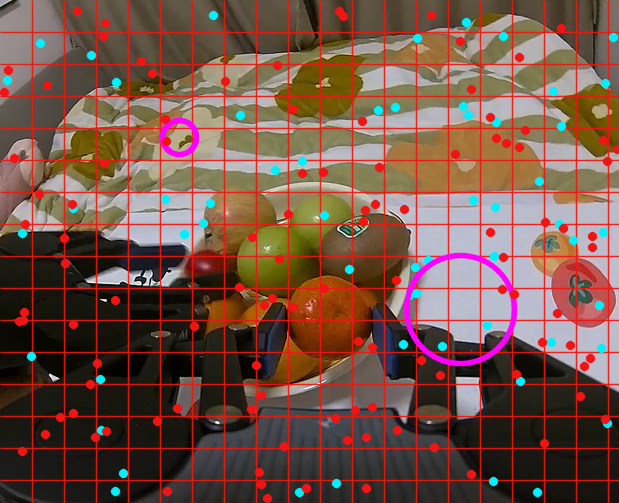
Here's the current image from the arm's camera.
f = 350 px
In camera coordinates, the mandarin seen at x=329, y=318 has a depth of 5 inches.
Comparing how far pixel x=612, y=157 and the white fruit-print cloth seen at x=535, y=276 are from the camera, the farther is pixel x=612, y=157.
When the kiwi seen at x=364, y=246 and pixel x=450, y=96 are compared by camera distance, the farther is pixel x=450, y=96.
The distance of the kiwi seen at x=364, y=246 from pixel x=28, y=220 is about 42 inches.
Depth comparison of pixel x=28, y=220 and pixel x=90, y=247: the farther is pixel x=28, y=220.
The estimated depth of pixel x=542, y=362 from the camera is 3 inches.
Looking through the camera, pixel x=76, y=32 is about 47 inches away.
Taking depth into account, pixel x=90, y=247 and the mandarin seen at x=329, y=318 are 6 inches apart.
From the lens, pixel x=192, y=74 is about 51 inches away.
